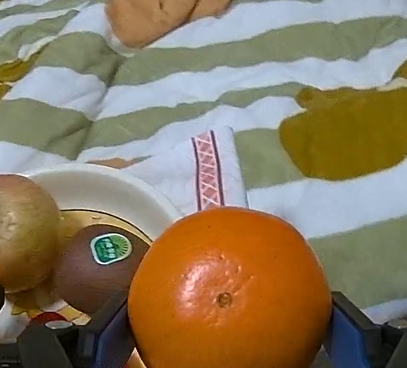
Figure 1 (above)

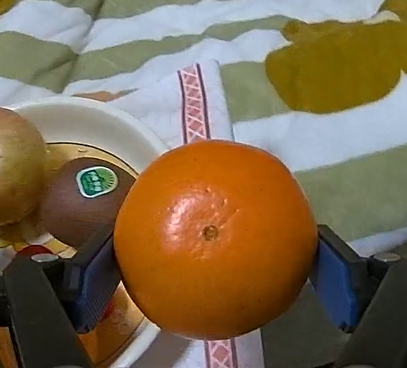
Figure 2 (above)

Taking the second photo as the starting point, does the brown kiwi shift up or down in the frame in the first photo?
Down.

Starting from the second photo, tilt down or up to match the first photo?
Up.

